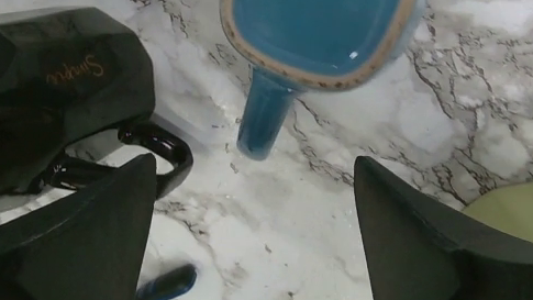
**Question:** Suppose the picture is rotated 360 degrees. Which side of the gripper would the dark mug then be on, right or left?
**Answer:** Left

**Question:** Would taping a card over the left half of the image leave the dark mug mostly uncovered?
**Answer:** No

